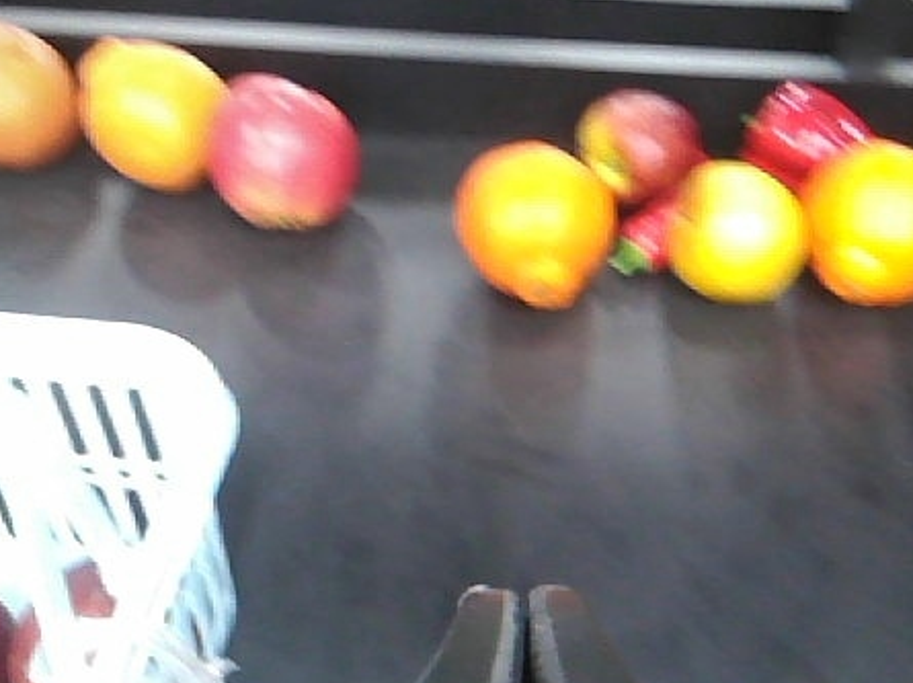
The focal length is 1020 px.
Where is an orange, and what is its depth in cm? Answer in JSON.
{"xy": [532, 216], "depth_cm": 60.1}
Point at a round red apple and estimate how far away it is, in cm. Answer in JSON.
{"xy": [286, 150], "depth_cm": 64.5}
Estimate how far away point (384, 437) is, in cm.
57.9
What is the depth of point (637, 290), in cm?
67.0
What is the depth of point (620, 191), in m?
0.692
